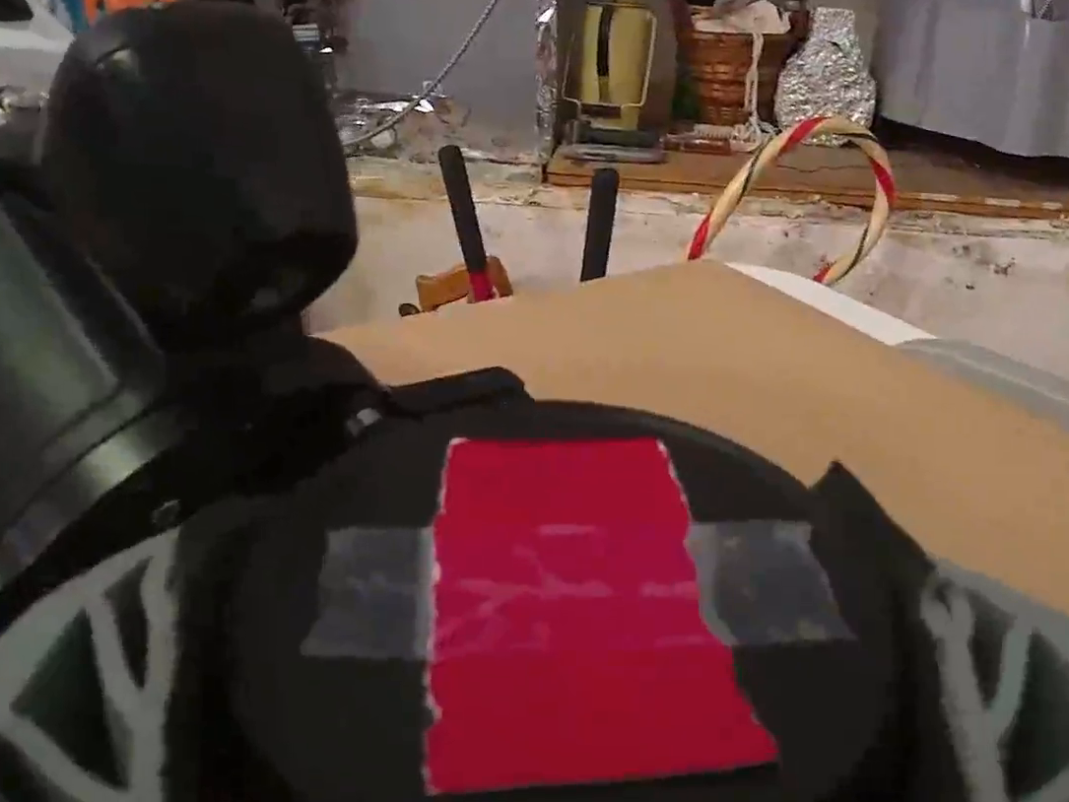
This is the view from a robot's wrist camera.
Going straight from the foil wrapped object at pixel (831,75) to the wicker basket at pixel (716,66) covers 181 mm.
